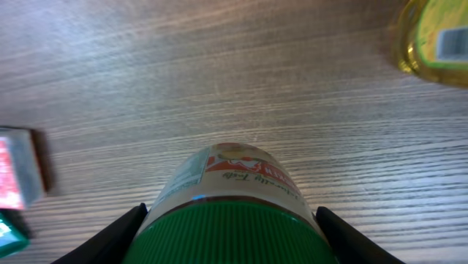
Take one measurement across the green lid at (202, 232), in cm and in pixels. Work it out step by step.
Actual span ≈ 5.1 cm
Opposite edges: (141, 232), (316, 232)
Apparent span = 316 − 141 = 175 px
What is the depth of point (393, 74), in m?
0.177
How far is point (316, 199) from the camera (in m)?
0.215
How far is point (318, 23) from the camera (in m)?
0.171
